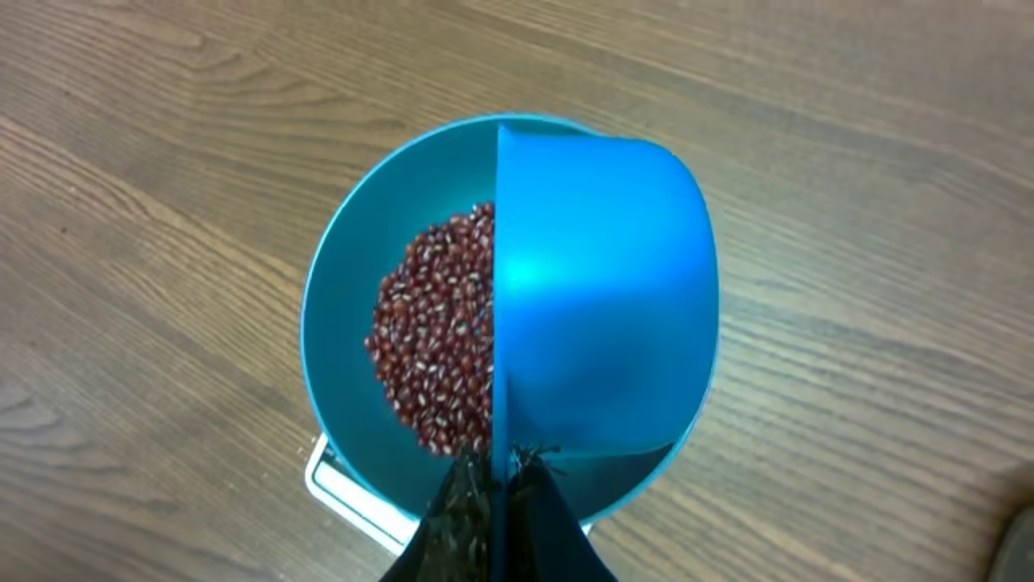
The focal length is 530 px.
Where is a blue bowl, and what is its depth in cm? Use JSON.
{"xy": [432, 178], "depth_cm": 24.3}
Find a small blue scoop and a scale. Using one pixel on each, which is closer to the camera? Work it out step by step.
Small blue scoop: pixel (605, 241), depth ≈ 10.3 cm
Scale: pixel (367, 511), depth ≈ 28.7 cm
Compare the depths: 10.3 < 28.7
Closer to the camera: small blue scoop
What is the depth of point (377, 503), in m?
0.286
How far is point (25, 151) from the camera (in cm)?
40.2
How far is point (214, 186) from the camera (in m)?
0.363
